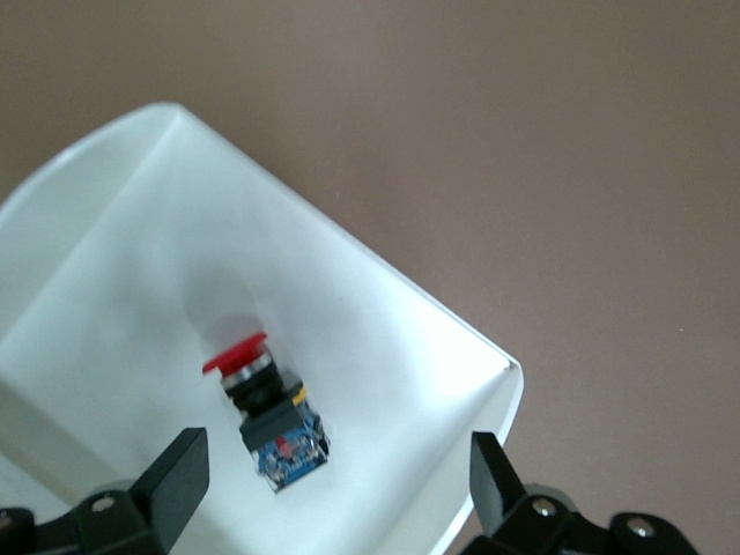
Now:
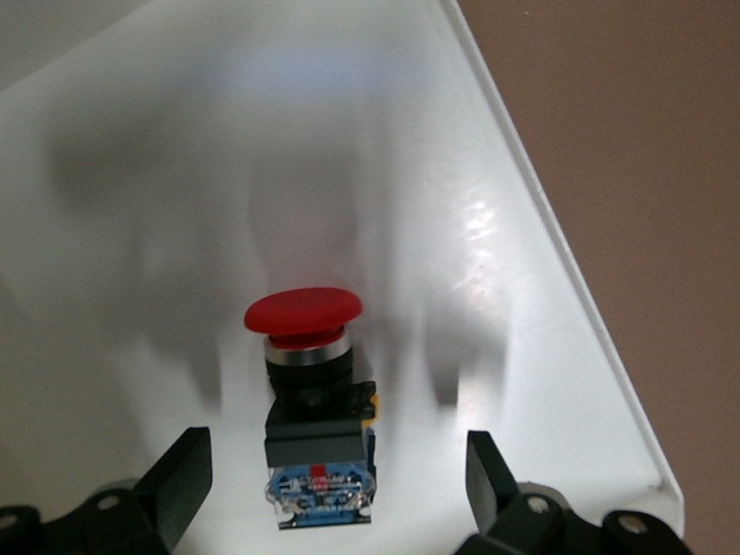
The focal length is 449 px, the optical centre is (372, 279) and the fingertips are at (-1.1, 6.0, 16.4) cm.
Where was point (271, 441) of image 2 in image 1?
[245, 436]
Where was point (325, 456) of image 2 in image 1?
[280, 430]
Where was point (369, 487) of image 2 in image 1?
[317, 438]
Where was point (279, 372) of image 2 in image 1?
[234, 392]
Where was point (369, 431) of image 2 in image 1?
[304, 402]
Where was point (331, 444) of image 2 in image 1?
[280, 421]
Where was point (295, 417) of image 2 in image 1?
[253, 415]
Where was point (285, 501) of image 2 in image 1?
[270, 472]
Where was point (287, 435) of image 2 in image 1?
[253, 428]
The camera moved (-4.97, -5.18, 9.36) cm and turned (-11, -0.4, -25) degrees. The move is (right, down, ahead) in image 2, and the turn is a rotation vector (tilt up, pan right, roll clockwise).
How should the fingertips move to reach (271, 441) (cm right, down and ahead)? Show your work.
Same point in image 1: (245, 436)
Lens distortion: small
Without the rotation = (245, 436) rotated by (11, 0.4, 25) degrees = (218, 283)
Parallax in y = 283 - 441 = -158 px
Pixels from centre = 283 - 279 = 4 px
Depth = (focal length * move down - pixels from centre * move ahead) / parallax = (449 * (-5.18) - 4 * 9.36) / (-158) = (-2325.82 - 37.44) / (-158) = -2363.26 / (-158) = 15.0 cm
Right of the camera = (x - centre x) * depth / focal length = (271 - 372) * 15.0 / 449 = -3.4 cm
Down from the camera = (y - centre y) * depth / focal length = (441 - 279) * 15.0 / 449 = 5.4 cm
From the fingertips = (right, down, depth) - fingertips = (-3.4, 5.4, 15.0) - (-1.1, 6.0, 16.4) = (-2.3, -0.6, -1.4) cm
Between the fingers? maybe
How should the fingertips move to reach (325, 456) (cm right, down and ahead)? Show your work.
Same point in image 1: (280, 430)
Lens distortion: small
Without the rotation = (280, 430) rotated by (11, 0.4, 25) degrees = (251, 292)
Parallax in y = 292 - 456 = -164 px
Pixels from centre = 292 - 279 = 13 px
Depth = (focal length * move down - pixels from centre * move ahead) / parallax = (449 * (-5.18) - 13 * 9.36) / (-164) = (-2325.82 - 121.68) / (-164) = -2447.5 / (-164) = 14.9 cm
Right of the camera = (x - centre x) * depth / focal length = (325 - 372) * 14.9 / 449 = -1.6 cm
Down from the camera = (y - centre y) * depth / focal length = (456 - 279) * 14.9 / 449 = 5.9 cm
From the fingertips = (right, down, depth) - fingertips = (-1.6, 5.9, 14.9) - (-1.1, 6.0, 16.4) = (-0.5, -0.1, -1.5) cm
Between the fingers? yes
